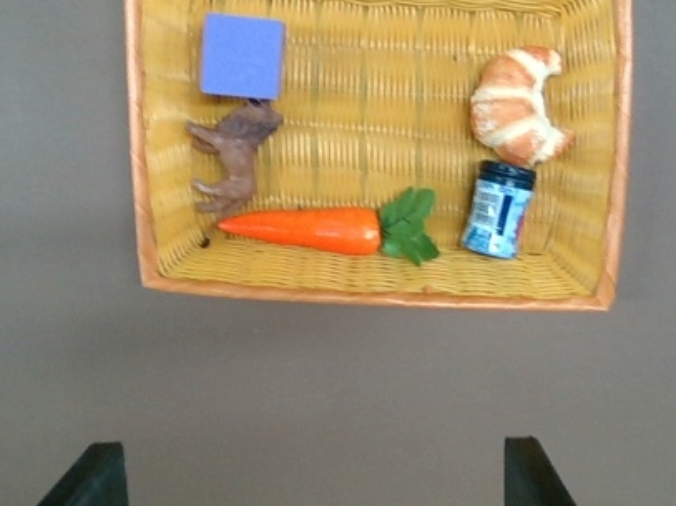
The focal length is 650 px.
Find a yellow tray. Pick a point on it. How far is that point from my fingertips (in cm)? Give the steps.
Where the fingertips would meet: at (318, 448), depth: about 16.4 cm
Yellow tray: at (374, 287), depth: about 53.8 cm
Forward = object depth - fingertip depth = 53.8 - 16.4 = 37.4 cm
Right of the fingertips: about 2.2 cm
Down from the fingertips: about 0.1 cm
Straight-line distance = sqrt(forward^2 + right^2 + down^2) = sqrt(37.4^2 + 2.2^2 + 0.1^2) = 37.5 cm
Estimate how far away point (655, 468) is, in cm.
61.4
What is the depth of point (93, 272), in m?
0.590
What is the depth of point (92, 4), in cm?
55.9
